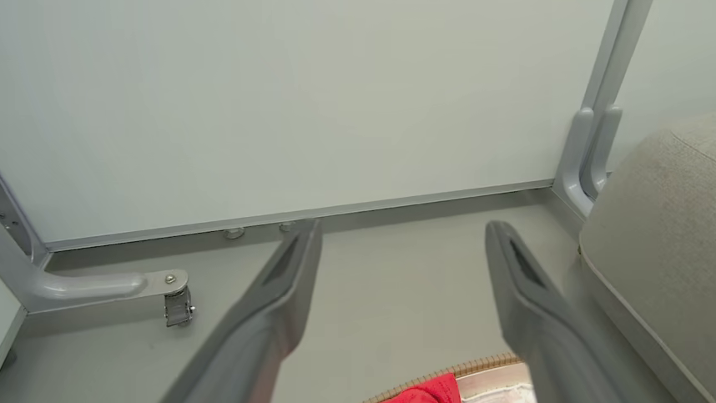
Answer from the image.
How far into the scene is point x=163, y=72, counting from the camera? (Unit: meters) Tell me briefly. From the viewpoint of this photo, point x=163, y=72 is 0.605 meters away.
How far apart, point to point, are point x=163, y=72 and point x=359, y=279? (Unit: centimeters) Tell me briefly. The segment joining point x=163, y=72 and point x=359, y=279 has a length of 45.1 centimeters.
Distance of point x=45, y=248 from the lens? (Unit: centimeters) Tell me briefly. The distance from the camera to point x=45, y=248 is 71.8 centimeters.
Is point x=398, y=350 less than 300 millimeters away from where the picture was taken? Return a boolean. false
